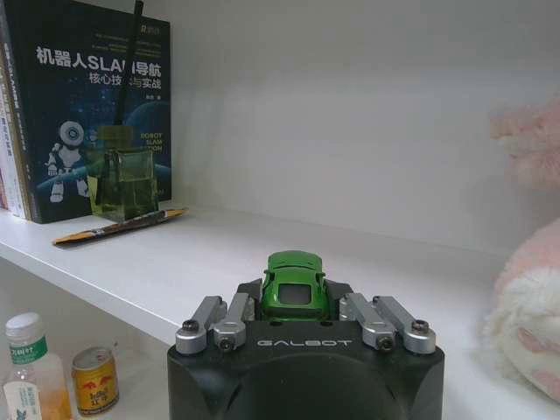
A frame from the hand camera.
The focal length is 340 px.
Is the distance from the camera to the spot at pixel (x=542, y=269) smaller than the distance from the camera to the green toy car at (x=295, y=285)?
yes

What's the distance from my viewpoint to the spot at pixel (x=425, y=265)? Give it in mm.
290 millimetres

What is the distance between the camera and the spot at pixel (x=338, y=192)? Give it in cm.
38.5 centimetres

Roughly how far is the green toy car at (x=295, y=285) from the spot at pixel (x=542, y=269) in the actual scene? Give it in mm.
114 millimetres

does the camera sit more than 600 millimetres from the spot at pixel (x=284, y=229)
no

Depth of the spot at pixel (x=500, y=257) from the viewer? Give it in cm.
30.3 centimetres

